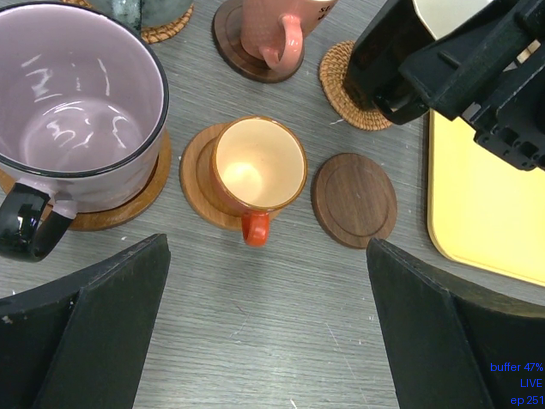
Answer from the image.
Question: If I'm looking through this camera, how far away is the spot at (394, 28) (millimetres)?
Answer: 244

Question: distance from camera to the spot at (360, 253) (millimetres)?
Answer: 301

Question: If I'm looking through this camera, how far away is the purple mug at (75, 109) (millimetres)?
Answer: 217

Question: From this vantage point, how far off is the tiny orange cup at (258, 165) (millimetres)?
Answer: 217

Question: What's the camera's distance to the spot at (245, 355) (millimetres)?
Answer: 243

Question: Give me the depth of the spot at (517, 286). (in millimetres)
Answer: 365

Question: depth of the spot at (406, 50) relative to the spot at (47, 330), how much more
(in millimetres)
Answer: 181

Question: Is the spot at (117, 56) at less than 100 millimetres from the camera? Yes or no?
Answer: No.

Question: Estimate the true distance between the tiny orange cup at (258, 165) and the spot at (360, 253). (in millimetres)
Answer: 140

